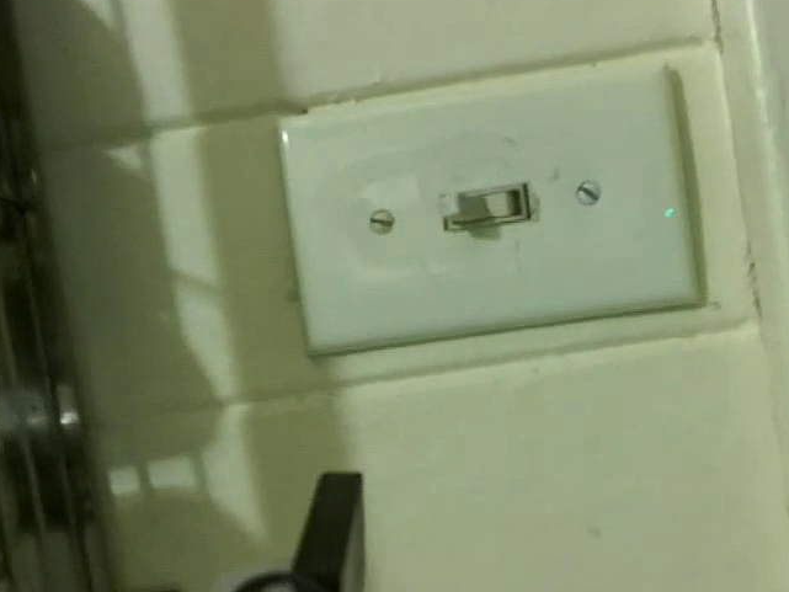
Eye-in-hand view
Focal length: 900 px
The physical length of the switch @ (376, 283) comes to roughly 119 mm.
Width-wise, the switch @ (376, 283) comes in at 74 mm.
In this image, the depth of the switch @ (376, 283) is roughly 265 mm.
